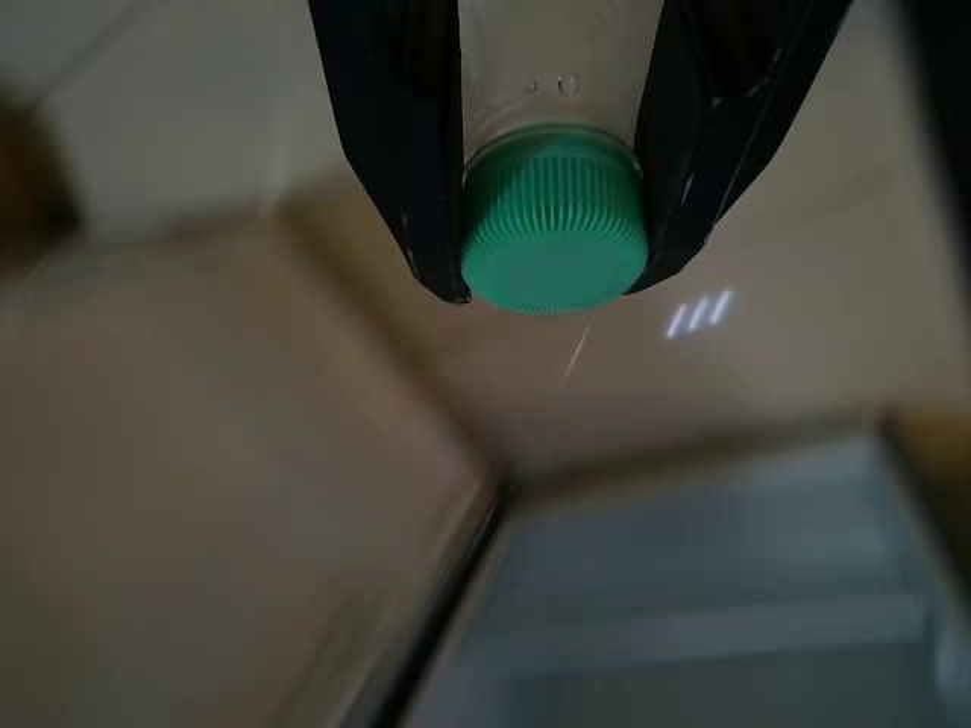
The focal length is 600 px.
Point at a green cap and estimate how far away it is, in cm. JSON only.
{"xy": [554, 228], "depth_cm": 8.0}
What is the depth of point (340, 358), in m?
0.84
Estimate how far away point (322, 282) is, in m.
0.88
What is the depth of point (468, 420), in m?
0.89
